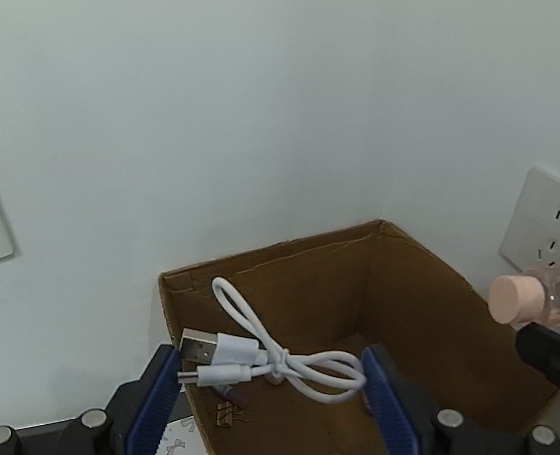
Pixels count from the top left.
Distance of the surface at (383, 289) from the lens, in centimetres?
42.4

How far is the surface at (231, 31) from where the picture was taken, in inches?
9.2

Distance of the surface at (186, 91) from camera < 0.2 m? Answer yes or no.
no

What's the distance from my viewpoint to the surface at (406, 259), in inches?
14.8

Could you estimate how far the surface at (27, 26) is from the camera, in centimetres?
16.2

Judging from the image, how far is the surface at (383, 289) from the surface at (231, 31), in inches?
13.5

